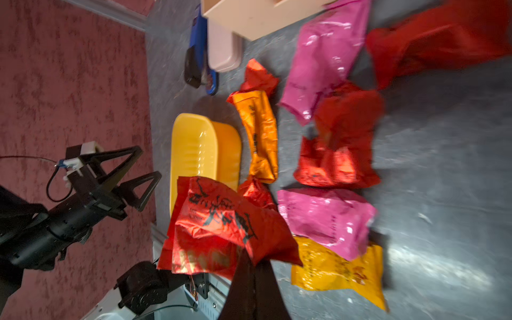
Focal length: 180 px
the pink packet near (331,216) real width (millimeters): 56
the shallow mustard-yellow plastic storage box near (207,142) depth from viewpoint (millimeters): 400
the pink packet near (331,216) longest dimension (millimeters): 121
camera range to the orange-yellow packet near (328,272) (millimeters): 194
